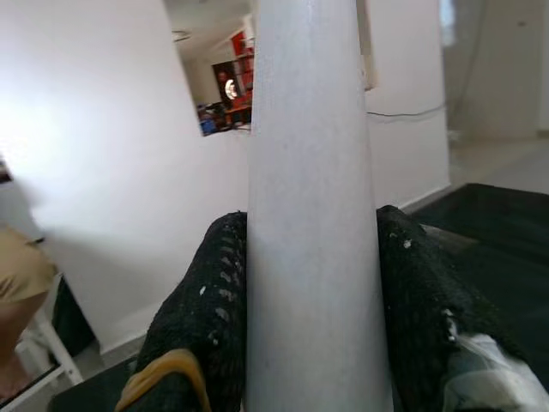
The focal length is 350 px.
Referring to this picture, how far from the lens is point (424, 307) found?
6.0 cm

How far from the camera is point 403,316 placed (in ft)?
0.215

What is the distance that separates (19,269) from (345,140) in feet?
3.432

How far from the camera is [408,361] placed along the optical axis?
6.3 centimetres

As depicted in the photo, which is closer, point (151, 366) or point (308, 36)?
point (151, 366)

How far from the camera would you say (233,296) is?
0.067 meters

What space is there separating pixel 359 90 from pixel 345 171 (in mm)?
22

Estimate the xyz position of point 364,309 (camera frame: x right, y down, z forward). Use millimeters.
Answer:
(18, 22, 71)

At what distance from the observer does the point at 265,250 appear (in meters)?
0.076

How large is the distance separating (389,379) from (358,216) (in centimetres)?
3.3

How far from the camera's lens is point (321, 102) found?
0.260 ft

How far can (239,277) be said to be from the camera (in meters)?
0.073

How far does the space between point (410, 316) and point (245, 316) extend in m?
0.034

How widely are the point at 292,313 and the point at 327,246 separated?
1.5 cm

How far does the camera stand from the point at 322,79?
0.080m

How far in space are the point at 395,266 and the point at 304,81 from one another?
46 millimetres

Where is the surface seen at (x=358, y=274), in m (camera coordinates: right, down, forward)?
(0.017, 0.015, 0.073)

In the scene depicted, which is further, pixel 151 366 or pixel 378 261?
pixel 378 261

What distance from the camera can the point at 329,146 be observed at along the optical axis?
0.253ft

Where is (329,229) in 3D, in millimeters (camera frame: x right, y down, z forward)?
(11, 6, 73)
